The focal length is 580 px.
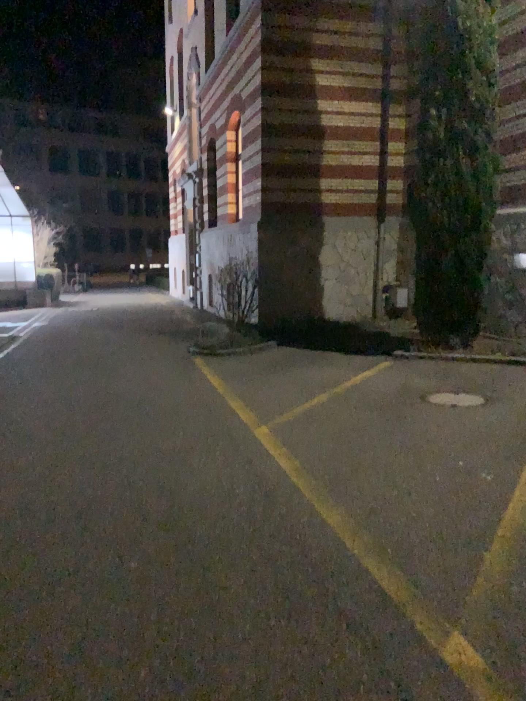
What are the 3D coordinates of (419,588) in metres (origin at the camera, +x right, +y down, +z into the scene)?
(0.73, 1.14, 2.71)

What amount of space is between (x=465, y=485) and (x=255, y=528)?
1.50 meters

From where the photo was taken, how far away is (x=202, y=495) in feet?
12.7

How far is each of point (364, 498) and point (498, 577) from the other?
109 cm

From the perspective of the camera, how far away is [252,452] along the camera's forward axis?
468cm

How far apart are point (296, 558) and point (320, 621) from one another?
1.78ft

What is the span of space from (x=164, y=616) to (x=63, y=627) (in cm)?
43

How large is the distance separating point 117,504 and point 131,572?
34.7 inches

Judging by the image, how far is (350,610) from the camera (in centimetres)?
256

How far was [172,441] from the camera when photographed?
4965mm

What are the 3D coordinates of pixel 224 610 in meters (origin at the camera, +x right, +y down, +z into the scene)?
(-0.16, 1.19, 2.58)

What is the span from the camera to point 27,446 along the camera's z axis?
4898 millimetres

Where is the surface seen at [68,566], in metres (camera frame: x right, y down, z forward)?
(-0.99, 1.15, 2.99)

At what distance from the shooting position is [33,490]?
4.02 metres

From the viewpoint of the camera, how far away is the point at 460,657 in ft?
7.31

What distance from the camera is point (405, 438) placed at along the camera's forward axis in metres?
4.92

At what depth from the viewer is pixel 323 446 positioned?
15.7 ft
